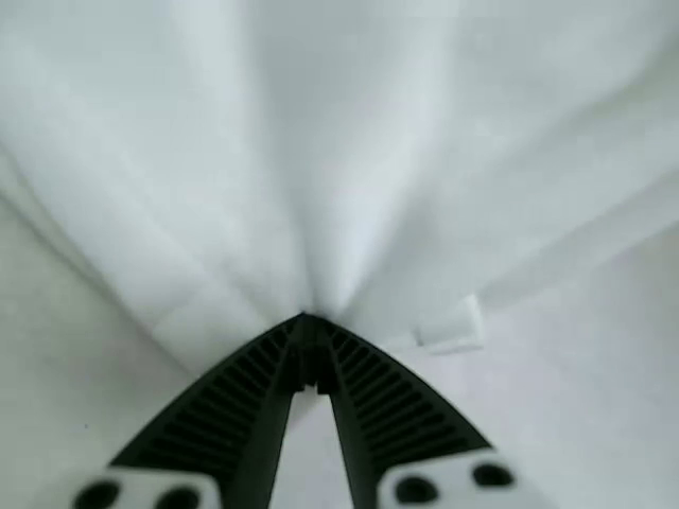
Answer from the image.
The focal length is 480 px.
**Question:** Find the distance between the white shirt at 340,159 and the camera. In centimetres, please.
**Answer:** 14.2 centimetres.

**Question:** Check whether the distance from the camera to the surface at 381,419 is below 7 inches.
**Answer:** Yes.

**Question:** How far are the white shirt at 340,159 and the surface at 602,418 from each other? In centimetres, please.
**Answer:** 9.9 centimetres.

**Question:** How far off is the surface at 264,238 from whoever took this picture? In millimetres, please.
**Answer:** 145 millimetres.

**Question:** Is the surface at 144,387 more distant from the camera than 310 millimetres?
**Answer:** No.

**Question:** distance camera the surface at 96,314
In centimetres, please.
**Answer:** 11.9 centimetres.

